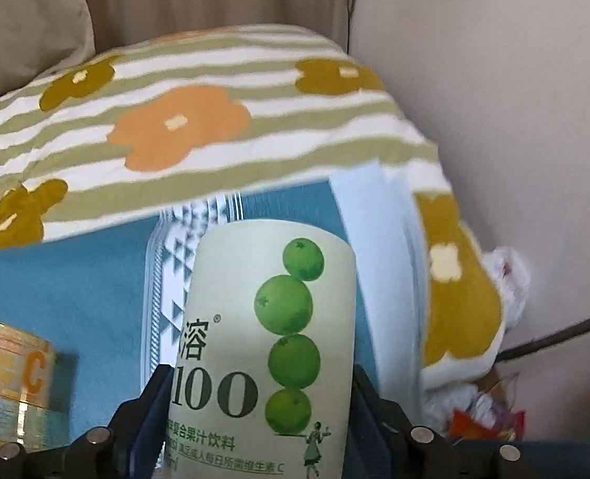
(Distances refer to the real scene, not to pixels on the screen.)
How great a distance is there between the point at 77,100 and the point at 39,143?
158 mm

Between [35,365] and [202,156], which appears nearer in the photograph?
[35,365]

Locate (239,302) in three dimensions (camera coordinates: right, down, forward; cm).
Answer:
(-1.5, 1.7, 8.3)

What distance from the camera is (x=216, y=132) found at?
22.21 inches

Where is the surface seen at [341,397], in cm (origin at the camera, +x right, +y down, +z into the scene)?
(1.4, 4.4, 8.3)

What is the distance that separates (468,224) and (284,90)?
1.662 ft

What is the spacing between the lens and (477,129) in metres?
0.591

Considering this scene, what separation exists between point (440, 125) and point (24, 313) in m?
0.854

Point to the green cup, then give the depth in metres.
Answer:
(264, 352), 0.077 metres

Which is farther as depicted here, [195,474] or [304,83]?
[304,83]

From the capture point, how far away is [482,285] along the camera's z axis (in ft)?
1.176

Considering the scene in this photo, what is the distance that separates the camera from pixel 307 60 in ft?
2.487

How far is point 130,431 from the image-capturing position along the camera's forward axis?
6.6 cm

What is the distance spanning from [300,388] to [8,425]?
0.532 feet

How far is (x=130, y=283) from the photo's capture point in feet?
0.652

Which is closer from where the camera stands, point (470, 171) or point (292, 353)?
point (292, 353)

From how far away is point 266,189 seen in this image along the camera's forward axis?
26.1 centimetres

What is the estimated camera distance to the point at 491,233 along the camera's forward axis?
60.3 centimetres
